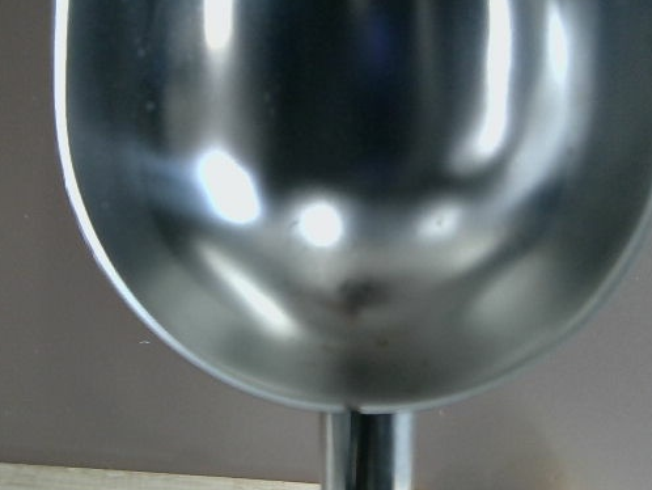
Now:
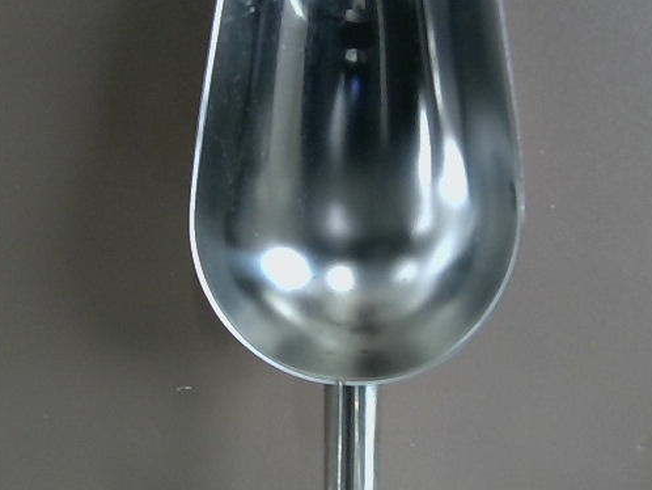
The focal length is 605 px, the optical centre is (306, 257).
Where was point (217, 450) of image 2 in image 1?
[160, 389]
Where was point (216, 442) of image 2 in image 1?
[160, 383]
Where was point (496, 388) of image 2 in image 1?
hidden
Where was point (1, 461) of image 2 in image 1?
out of view
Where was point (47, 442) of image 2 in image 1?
[33, 371]
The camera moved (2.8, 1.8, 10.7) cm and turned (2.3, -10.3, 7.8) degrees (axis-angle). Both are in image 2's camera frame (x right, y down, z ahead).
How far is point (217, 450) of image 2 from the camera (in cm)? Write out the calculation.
In image 1: (160, 389)
Lens distortion: small
Corrected for the turn = (160, 389) rotated by (-2.3, 10.3, -7.8) degrees = (291, 422)
Shift in x = 291 - 217 = 74 px
Pixels from centre = 291 - 306 = -15 px
Depth = (focal length · move right - pixels from centre · move ahead) / shift = (605 · 2.8 - (-15) · 10.7) / 74 = (1694 - (-160.5)) / 74 = 1854.5 / 74 = 25.1 cm
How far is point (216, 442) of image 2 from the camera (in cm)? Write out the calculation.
In image 1: (160, 383)
Lens distortion: small
Corrected for the turn = (160, 383) rotated by (-2.3, 10.3, -7.8) degrees = (290, 416)
Shift in x = 290 - 216 = 74 px
Pixels from centre = 290 - 306 = -16 px
Depth = (focal length · move right - pixels from centre · move ahead) / shift = (605 · 2.8 - (-16) · 10.7) / 74 = (1694 - (-171.2)) / 74 = 1865.2 / 74 = 25.2 cm
